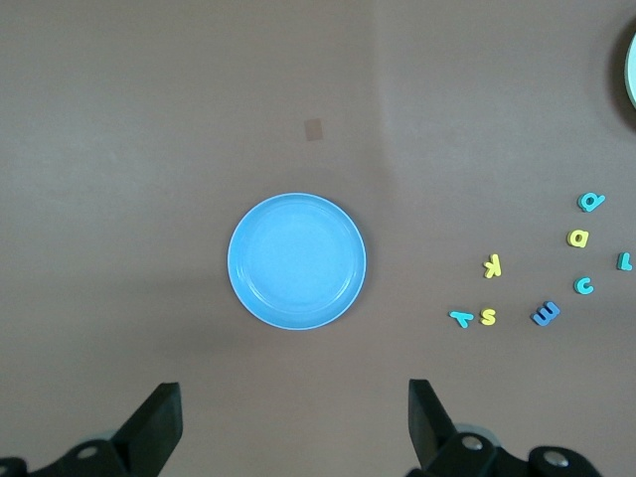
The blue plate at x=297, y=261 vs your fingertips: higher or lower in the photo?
higher
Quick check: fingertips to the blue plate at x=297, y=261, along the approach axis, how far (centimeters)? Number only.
40
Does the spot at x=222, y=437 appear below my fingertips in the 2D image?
yes
